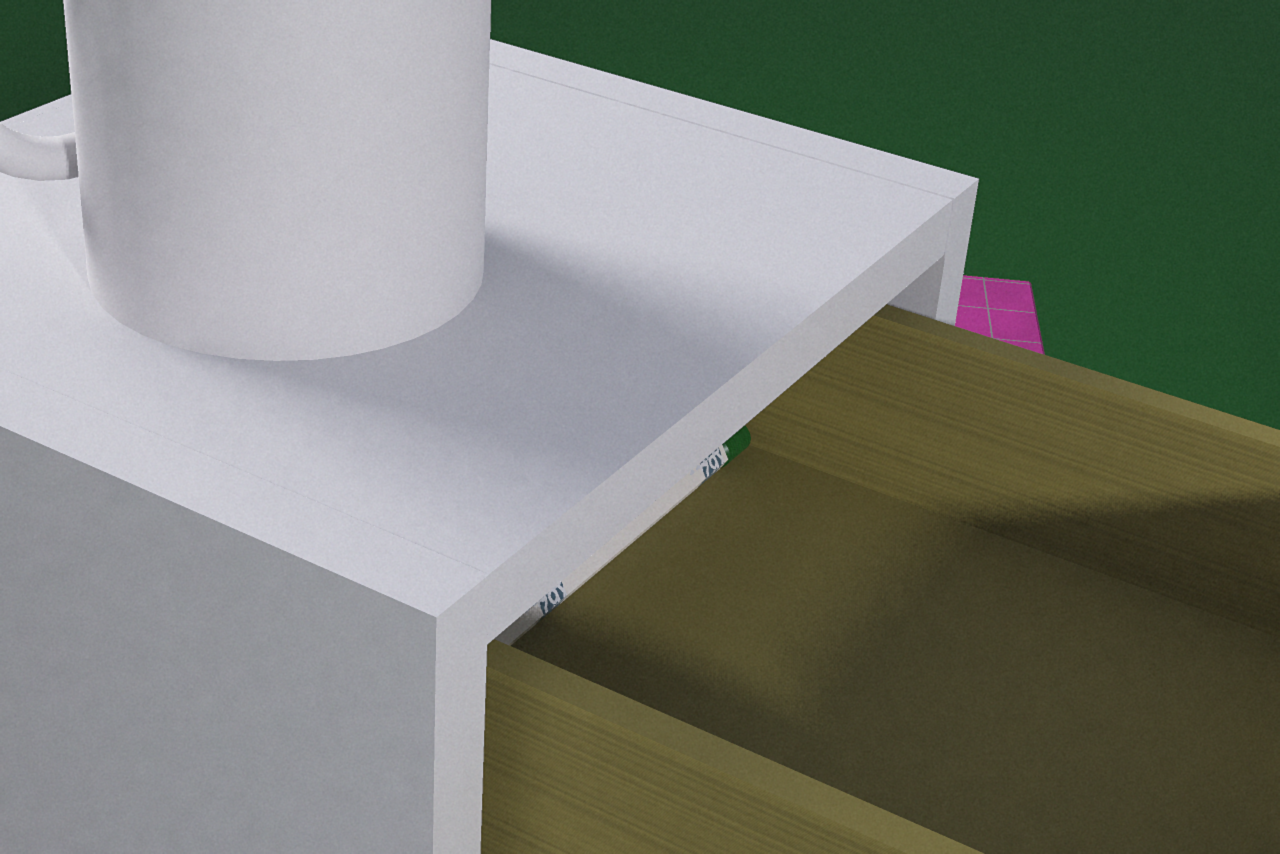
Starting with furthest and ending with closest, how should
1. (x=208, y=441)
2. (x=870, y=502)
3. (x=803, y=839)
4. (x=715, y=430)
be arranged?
(x=870, y=502), (x=715, y=430), (x=208, y=441), (x=803, y=839)

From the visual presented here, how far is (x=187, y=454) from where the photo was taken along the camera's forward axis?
0.389 meters

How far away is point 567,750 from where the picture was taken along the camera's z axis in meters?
0.385

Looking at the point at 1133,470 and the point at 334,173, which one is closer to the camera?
the point at 334,173

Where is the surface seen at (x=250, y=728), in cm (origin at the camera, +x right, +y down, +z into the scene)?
(-7.6, 5.9, 39.2)

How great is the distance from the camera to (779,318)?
45.6cm

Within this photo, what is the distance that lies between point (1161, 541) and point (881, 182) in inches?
4.62

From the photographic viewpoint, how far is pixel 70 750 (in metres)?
0.430

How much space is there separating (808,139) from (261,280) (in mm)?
187

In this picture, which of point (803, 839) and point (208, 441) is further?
point (208, 441)

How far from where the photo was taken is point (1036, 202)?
3.524 m

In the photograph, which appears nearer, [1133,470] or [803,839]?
[803,839]

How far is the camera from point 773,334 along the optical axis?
44.9cm

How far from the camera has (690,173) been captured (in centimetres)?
52.2

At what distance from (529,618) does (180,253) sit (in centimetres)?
12.4

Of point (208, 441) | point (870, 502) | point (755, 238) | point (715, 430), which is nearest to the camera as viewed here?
point (208, 441)

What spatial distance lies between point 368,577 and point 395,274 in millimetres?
89

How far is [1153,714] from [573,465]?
0.542 ft

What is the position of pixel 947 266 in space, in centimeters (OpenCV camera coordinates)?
(8.2, -4.3, 53.1)

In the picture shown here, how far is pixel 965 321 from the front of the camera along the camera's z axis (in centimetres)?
141.9

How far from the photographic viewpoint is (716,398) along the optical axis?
0.427m

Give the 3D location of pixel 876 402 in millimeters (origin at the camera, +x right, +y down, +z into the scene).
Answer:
(63, -7, 536)

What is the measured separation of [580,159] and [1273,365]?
2.715 m
